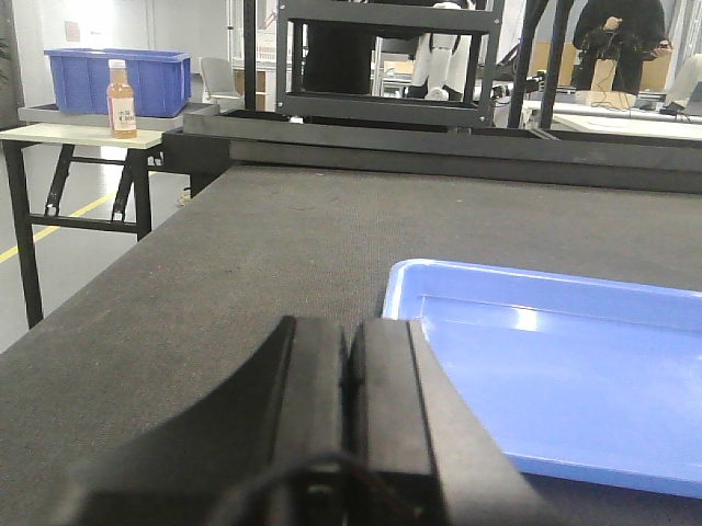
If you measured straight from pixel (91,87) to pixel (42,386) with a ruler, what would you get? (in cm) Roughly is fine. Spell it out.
one hundred forty centimetres
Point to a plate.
not in view
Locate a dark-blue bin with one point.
(154,81)
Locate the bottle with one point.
(122,99)
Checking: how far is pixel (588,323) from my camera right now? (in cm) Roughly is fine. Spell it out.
fifty centimetres
